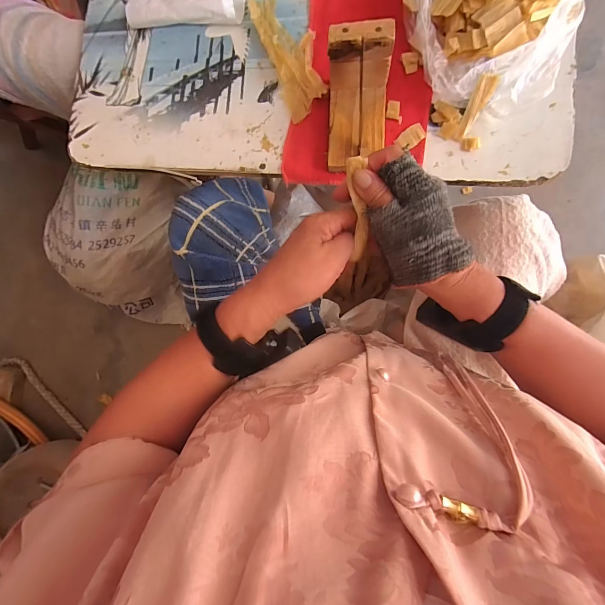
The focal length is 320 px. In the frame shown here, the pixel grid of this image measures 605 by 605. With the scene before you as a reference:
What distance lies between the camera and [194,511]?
16.0 cm

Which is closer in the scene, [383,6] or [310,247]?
[310,247]

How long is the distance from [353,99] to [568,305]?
1.592ft

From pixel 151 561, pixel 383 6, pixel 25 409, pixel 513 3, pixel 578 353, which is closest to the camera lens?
pixel 151 561

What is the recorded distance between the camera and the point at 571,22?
303mm

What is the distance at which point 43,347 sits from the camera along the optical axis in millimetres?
972

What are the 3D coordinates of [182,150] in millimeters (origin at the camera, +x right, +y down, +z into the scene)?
(-150, -191, 387)

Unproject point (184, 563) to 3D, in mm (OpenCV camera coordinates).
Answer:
(-49, 108, 140)

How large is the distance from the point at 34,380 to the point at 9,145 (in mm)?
729

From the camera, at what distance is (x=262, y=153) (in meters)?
0.37

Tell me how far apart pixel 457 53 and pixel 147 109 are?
365mm

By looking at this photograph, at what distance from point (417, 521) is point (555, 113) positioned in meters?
0.41

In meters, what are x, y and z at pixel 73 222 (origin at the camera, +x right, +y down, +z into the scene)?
(-0.503, -0.178, 0.691)

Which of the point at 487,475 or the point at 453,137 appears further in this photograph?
the point at 453,137

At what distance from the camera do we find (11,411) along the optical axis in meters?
0.90

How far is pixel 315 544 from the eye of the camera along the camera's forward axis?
0.504ft

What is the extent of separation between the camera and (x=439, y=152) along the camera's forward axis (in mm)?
340

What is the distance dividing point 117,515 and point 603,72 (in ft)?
3.95

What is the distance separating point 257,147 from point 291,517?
0.36 meters

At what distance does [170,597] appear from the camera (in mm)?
132

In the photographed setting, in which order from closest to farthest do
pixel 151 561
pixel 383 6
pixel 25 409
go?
pixel 151 561, pixel 383 6, pixel 25 409

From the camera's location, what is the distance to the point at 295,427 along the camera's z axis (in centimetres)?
20.2
